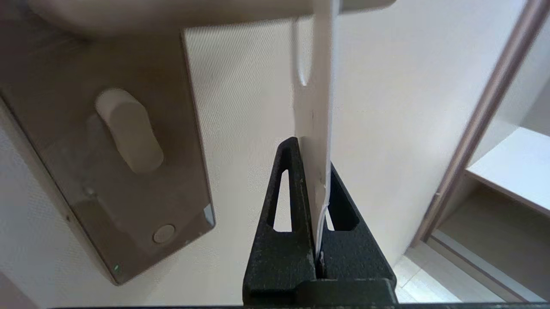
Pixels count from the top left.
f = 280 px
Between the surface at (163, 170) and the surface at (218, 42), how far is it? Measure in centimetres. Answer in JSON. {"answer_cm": 9.5}
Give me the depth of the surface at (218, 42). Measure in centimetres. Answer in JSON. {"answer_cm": 19.2}
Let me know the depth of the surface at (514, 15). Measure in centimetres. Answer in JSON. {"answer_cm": 62.4}
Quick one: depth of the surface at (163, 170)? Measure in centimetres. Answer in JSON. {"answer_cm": 17.7}
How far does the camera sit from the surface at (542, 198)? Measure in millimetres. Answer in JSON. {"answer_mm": 867}
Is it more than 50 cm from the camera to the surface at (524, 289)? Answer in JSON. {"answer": true}
